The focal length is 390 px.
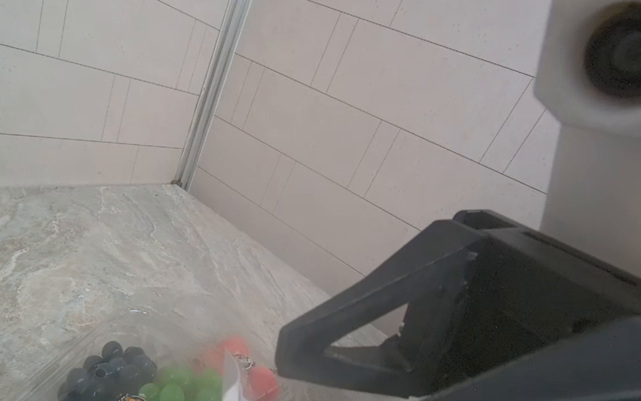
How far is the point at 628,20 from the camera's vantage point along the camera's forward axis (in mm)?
119

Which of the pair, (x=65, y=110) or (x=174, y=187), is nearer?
(x=65, y=110)

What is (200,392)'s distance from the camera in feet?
0.897

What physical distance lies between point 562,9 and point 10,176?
2.271 ft

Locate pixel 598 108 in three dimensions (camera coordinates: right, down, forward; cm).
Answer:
(7.0, -2.1, 12.5)

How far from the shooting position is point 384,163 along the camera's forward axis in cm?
75.2

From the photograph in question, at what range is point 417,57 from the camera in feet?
2.353

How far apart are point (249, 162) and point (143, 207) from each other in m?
0.267

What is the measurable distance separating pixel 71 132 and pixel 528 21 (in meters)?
0.719

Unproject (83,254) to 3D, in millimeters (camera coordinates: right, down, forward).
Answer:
(-314, 66, 453)

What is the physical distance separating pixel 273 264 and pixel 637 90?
0.641 metres

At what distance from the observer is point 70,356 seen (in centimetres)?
30.6

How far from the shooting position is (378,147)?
753mm

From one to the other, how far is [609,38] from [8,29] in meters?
0.626

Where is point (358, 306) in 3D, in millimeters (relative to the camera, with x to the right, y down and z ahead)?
(12, 34, 134)

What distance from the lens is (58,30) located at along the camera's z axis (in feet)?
1.722

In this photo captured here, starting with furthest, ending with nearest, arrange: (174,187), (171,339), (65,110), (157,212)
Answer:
1. (174,187)
2. (157,212)
3. (65,110)
4. (171,339)

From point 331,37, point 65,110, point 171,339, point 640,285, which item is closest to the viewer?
point 640,285

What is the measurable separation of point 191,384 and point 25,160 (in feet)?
1.679

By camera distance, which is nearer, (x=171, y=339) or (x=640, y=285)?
(x=640, y=285)

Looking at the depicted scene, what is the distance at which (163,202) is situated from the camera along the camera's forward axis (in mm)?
720

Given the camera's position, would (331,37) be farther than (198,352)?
Yes

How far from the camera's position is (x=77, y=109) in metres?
0.601
